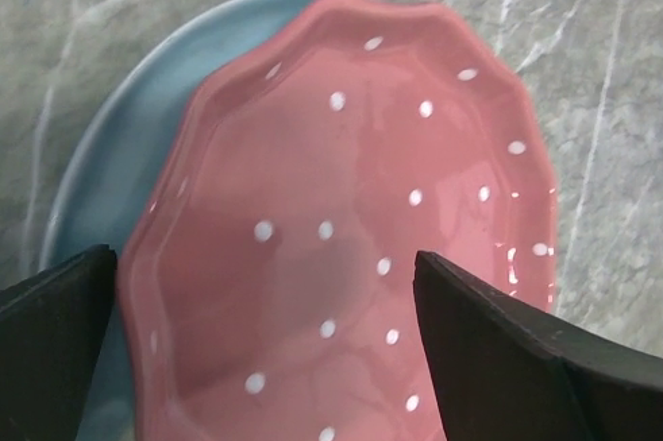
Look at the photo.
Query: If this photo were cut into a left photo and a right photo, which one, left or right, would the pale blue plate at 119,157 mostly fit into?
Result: left
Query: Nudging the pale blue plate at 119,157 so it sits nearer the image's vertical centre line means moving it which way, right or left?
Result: right
